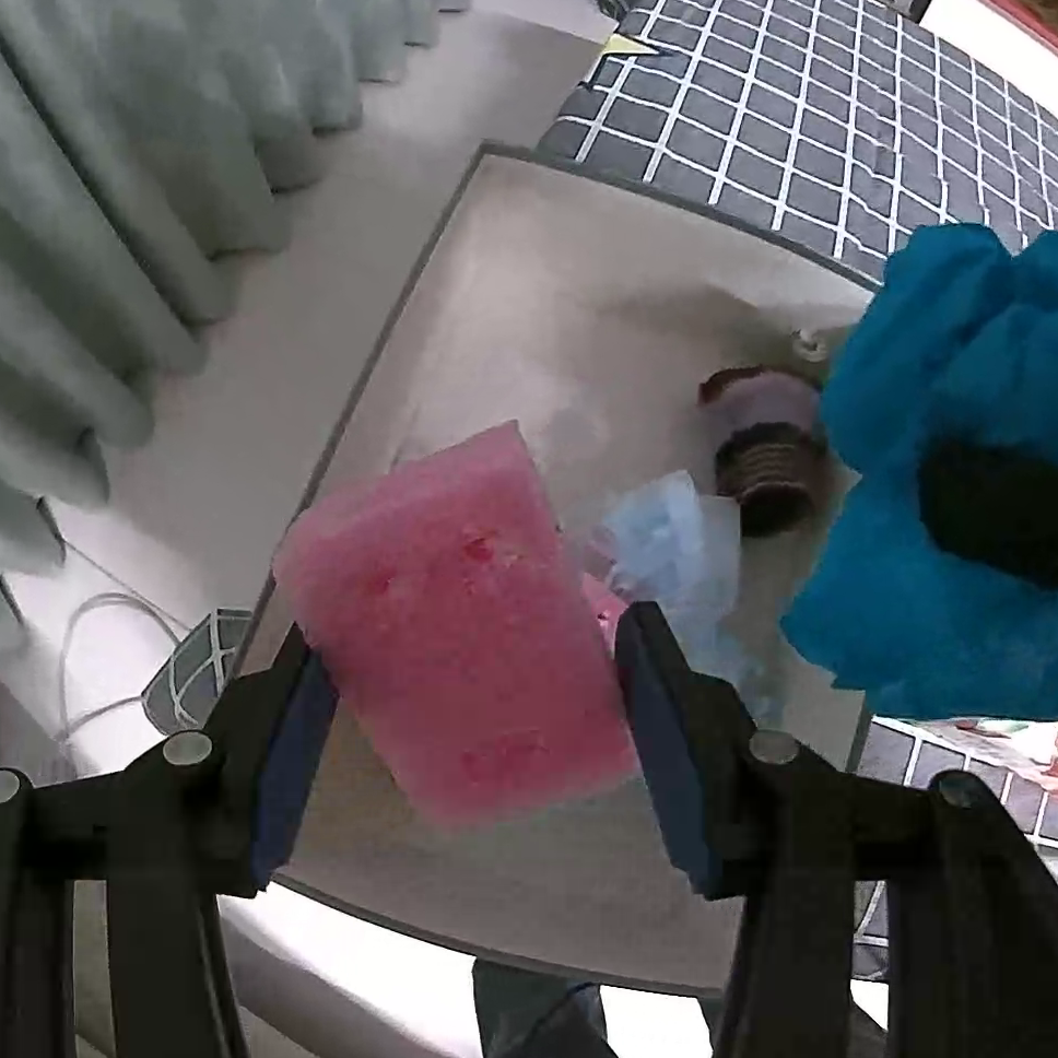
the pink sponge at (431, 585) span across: 4.3 cm.
